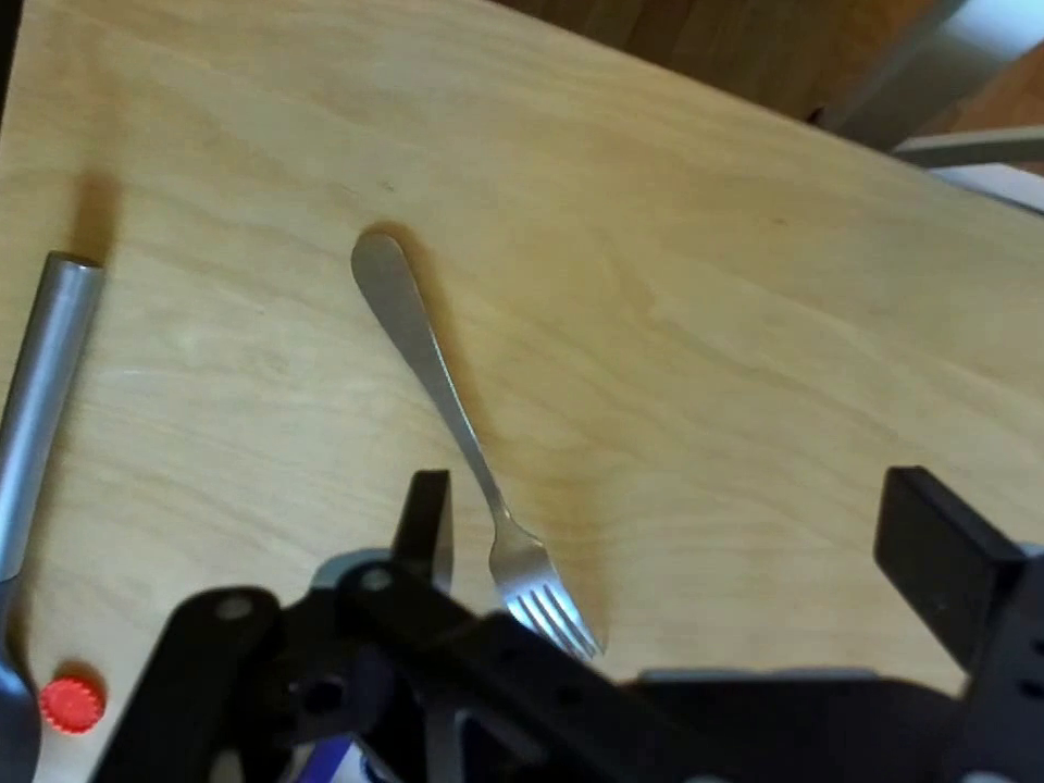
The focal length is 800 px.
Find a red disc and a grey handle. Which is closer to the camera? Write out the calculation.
Red disc: at (73, 704), depth ≈ 41.6 cm
Grey handle: at (37, 419), depth ≈ 36.0 cm
Compare the depths: 36.0 < 41.6
Closer to the camera: grey handle
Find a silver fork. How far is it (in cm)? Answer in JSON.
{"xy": [435, 375], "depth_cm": 34.2}
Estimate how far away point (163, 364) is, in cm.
36.6
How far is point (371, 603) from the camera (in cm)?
11.1
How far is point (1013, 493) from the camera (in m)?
0.318
